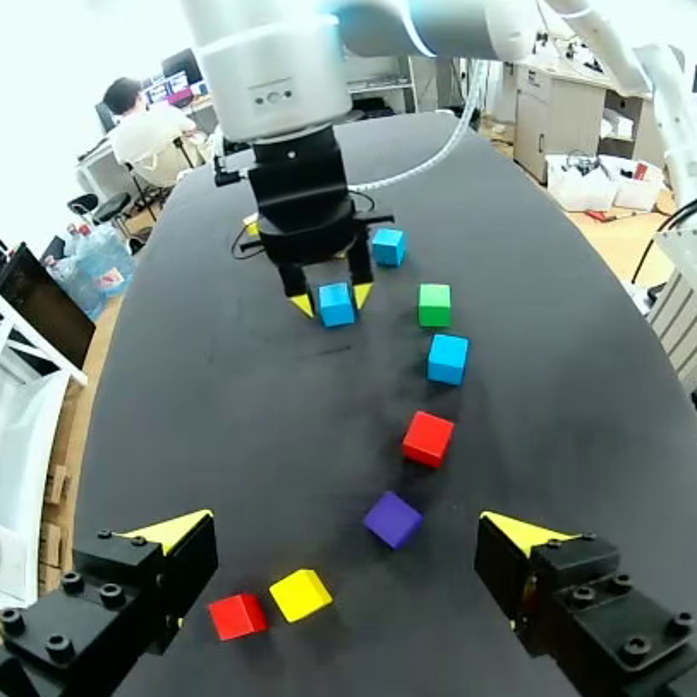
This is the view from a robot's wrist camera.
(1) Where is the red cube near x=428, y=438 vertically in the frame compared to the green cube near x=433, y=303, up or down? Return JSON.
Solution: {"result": "down"}
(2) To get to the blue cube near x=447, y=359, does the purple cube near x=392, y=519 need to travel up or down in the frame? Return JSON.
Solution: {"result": "up"}
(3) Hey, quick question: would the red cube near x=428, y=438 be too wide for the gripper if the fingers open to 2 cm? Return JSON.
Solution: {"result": true}
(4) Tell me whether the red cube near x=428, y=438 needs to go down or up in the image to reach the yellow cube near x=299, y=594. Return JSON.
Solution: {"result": "down"}
